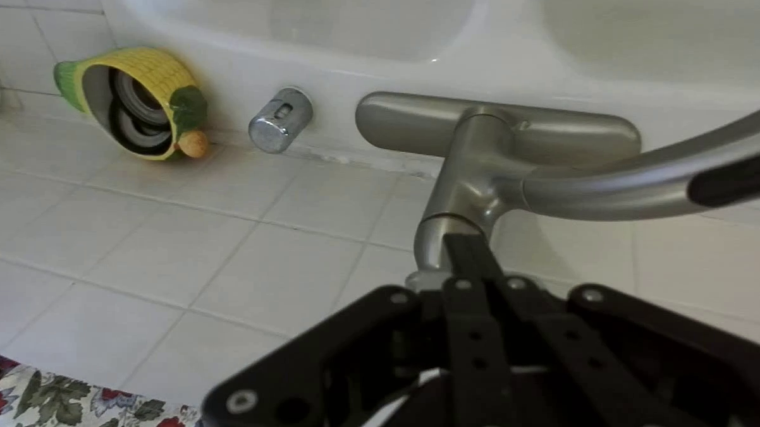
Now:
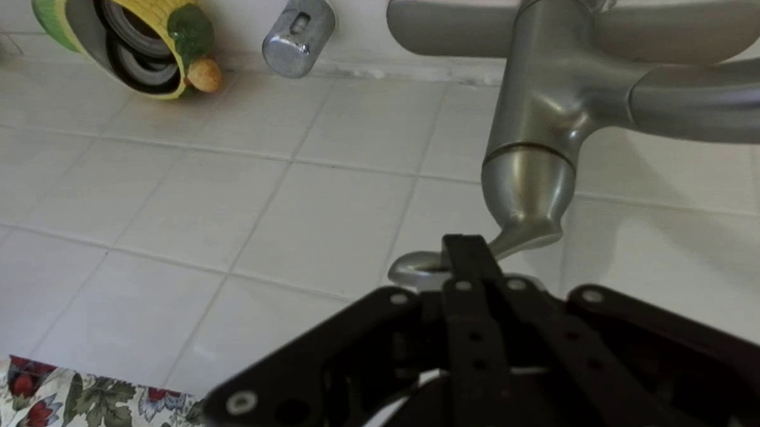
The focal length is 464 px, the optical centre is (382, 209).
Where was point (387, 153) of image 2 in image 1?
[344, 223]
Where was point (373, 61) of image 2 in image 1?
[340, 149]
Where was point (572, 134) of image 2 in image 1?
[487, 212]
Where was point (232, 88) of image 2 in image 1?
[216, 157]
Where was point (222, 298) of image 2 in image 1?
[177, 331]
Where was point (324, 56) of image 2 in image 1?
[300, 141]
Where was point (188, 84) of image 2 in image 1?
[176, 149]
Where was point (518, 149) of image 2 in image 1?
[445, 217]
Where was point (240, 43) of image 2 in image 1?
[229, 122]
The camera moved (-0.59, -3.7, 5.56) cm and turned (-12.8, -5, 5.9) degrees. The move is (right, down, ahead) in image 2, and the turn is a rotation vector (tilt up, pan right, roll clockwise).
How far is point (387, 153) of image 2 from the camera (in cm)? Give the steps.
In image 1: (344, 223)
Lens distortion: small
With the camera's turn undone = (344, 223) rotated by (12.8, 5, -5.9) degrees = (381, 120)
Shift in y = 120 − 153 = -33 px
Pixels from centre = 120 − 209 = -89 px
Depth = (focal length × move down − pixels from centre × move ahead) ÷ shift = (464 × (-3.7) − (-89) × 5.56) ÷ (-33) = (-1716.8 − (-494.84)) ÷ (-33) = -1221.96 ÷ (-33) = 37.0 cm
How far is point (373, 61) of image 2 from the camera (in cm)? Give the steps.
In image 1: (340, 149)
Lens distortion: small
With the camera's turn undone = (340, 149) rotated by (12.8, 5, -5.9) degrees = (368, 42)
Shift in y = 42 − 61 = -19 px
Pixels from centre = 42 − 209 = -167 px
Depth = (focal length × move down − pixels from centre × move ahead) ÷ shift = (464 × (-3.7) − (-167) × 5.56) ÷ (-19) = (-1716.8 − (-928.52)) ÷ (-19) = -788.28 ÷ (-19) = 41.5 cm
